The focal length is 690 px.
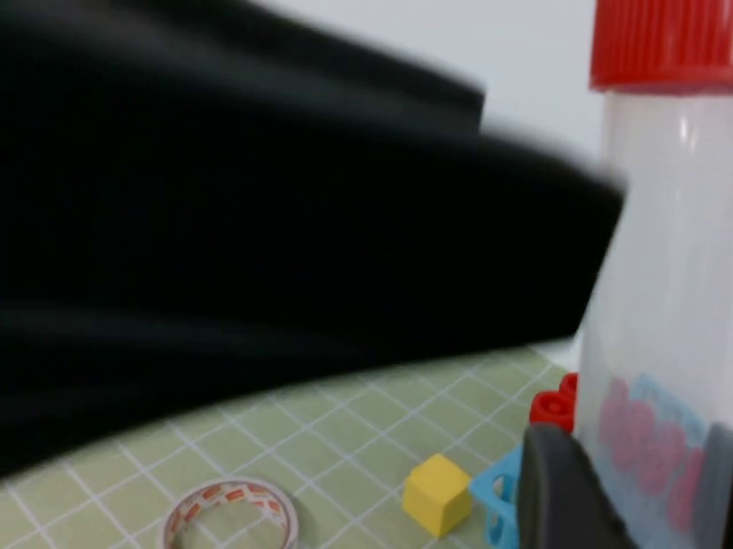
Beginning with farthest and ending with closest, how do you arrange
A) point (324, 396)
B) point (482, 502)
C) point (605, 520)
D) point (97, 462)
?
point (324, 396), point (97, 462), point (482, 502), point (605, 520)

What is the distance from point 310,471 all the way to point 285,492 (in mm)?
25

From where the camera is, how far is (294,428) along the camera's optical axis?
52.2 centimetres

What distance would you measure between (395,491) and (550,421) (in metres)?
0.12

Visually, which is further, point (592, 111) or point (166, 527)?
point (592, 111)

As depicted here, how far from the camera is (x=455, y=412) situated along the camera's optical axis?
54.9cm

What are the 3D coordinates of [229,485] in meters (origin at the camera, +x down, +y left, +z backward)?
(0.134, 0.084, -0.459)

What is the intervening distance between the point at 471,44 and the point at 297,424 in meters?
0.33

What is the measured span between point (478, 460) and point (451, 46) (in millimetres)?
334

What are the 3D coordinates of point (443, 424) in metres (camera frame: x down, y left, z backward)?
(0.110, -0.067, -0.536)

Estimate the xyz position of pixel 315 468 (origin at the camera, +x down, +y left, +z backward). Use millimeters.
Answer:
(131, 29, -489)

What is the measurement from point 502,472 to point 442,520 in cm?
5.0

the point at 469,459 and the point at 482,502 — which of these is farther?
the point at 469,459

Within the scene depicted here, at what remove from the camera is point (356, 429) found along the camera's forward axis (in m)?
0.53

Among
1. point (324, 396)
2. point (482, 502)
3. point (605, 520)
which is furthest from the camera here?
point (324, 396)

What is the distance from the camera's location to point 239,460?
1.614 feet

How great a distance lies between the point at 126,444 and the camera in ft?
1.64

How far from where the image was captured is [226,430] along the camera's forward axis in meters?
0.52

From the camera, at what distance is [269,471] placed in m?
0.48

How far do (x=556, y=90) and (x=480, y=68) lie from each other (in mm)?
69

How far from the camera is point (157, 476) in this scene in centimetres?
47.5

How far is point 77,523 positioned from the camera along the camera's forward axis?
440 millimetres

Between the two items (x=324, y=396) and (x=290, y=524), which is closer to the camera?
(x=290, y=524)
